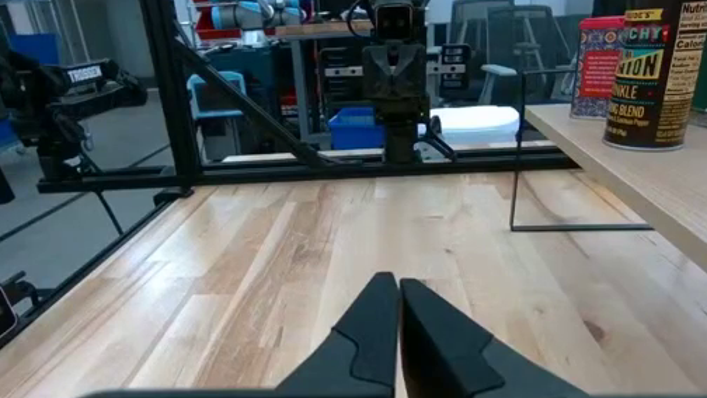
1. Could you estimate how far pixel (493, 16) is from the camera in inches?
around 135.2 inches
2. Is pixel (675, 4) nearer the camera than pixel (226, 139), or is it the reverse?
pixel (675, 4)
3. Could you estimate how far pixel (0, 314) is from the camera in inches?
around 15.2 inches
